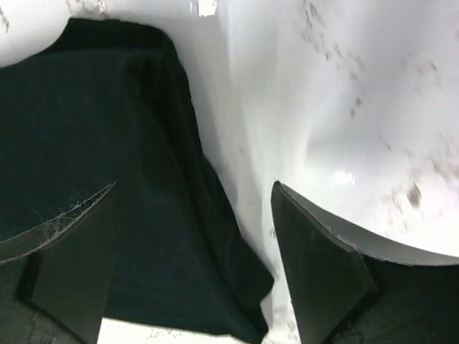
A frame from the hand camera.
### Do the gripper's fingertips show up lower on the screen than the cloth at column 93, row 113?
yes

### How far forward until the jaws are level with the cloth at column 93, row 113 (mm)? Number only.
46

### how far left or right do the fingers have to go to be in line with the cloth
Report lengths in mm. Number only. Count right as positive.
-56

